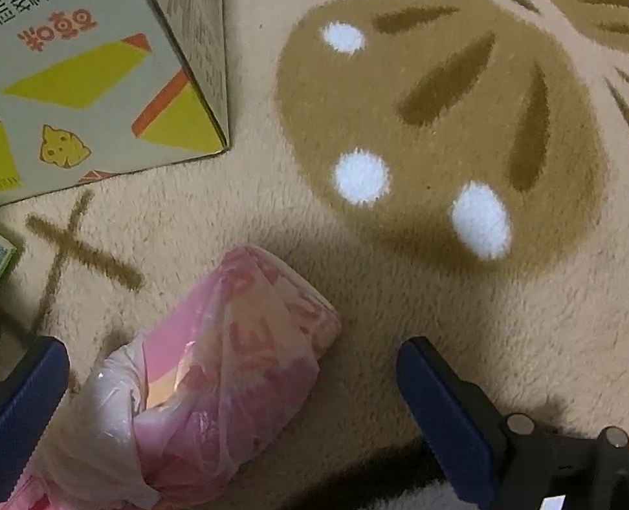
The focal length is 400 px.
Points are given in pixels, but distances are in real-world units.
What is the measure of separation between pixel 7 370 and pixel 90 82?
127mm

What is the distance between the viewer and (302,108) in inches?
6.22

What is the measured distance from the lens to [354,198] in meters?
0.14

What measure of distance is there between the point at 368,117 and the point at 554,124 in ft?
0.28

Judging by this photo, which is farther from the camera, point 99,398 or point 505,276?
point 505,276

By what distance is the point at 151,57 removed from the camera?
0.339ft

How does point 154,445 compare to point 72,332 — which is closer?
point 154,445

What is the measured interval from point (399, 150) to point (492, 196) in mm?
39

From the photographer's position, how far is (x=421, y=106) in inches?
5.98

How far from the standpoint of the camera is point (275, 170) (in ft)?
0.49

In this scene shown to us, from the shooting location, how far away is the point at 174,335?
11.3 centimetres

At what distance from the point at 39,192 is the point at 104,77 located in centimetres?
8.7

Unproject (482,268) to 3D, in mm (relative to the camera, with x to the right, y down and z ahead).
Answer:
(58, 5, 128)

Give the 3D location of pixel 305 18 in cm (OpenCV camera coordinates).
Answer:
(0.0, -12.0, 17.9)

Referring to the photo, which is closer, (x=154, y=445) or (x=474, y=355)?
(x=154, y=445)

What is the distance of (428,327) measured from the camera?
123 millimetres

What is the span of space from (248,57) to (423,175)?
10.1cm

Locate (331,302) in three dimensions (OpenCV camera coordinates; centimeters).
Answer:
(0.6, 1.5, 13.0)

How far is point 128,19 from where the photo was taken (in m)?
0.09

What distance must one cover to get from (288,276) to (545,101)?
0.451 feet

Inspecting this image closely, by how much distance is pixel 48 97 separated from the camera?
0.10 metres
